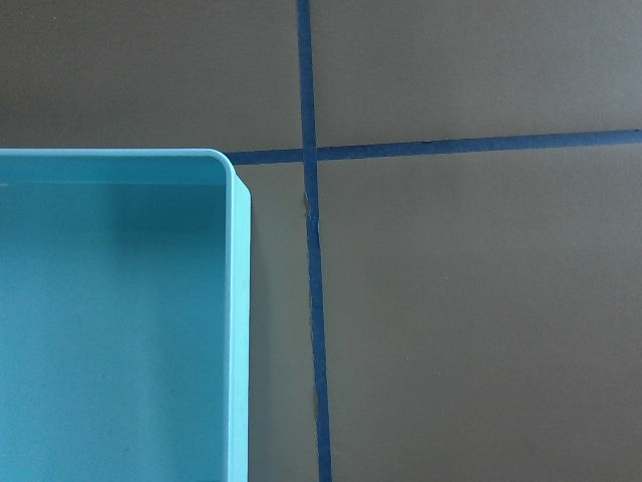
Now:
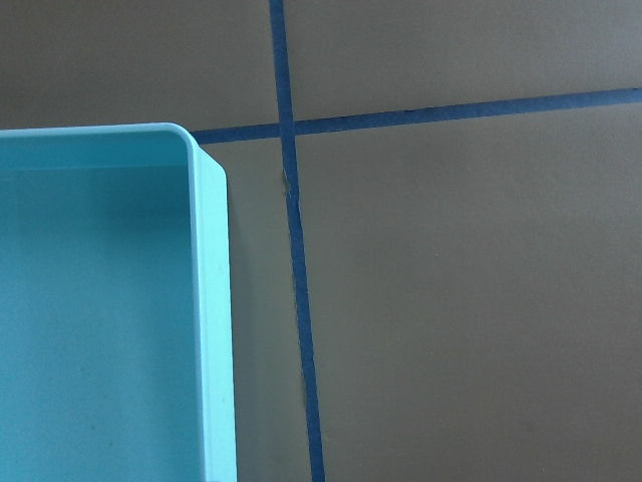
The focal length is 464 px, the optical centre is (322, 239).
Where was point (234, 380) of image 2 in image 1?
[248, 391]
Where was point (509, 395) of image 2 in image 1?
[511, 415]
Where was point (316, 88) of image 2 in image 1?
[339, 118]
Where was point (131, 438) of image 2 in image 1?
[147, 444]
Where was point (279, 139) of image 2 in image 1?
[302, 163]
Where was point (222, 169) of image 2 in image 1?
[247, 190]
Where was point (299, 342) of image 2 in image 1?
[313, 357]
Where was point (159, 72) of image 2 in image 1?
[192, 96]
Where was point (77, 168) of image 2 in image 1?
[109, 183]
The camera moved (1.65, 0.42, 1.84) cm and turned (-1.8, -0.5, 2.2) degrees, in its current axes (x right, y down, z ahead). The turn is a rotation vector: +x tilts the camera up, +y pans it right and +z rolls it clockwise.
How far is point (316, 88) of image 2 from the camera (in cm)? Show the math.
Match in image 1: (339, 118)
Lens distortion: small
Without the rotation = (339, 118) rotated by (1.8, 0.5, -2.2) degrees = (338, 102)
Parallax in x = 338 - 316 = 22 px
Pixels from centre = 338 - 322 = 16 px
Depth = (focal length * move right - pixels from centre * move ahead) / parallax = (464 * 1.65 - 16 * 1.84) / 22 = (765.6 - 29.44) / 22 = 736.16 / 22 = 33.5 cm
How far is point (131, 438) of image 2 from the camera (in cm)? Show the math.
Match in image 1: (147, 444)
Lens distortion: small
Without the rotation = (147, 444) rotated by (1.8, 0.5, -2.2) degrees = (161, 433)
Parallax in x = 161 - 131 = 30 px
Pixels from centre = 161 - 322 = -161 px
Depth = (focal length * move right - pixels from centre * move ahead) / parallax = (464 * 1.65 - (-161) * 1.84) / 30 = (765.6 - (-296.24)) / 30 = 1061.84 / 30 = 35.4 cm
